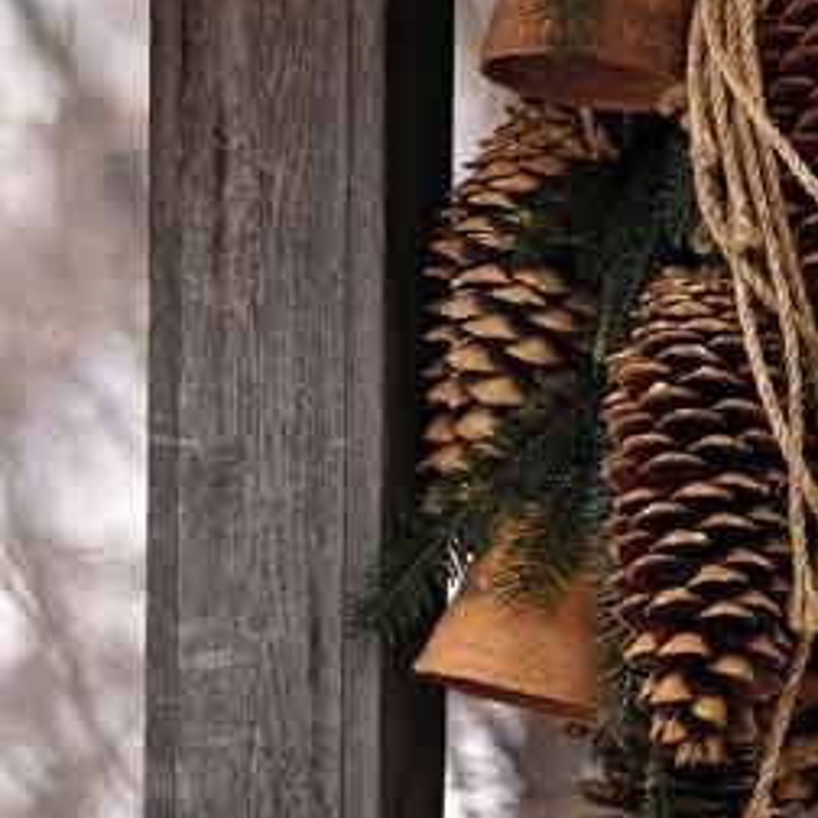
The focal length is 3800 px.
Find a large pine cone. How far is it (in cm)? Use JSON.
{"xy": [728, 556], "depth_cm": 138.0}
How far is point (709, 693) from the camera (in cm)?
136.4
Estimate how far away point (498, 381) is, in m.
1.46
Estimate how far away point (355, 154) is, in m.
1.47
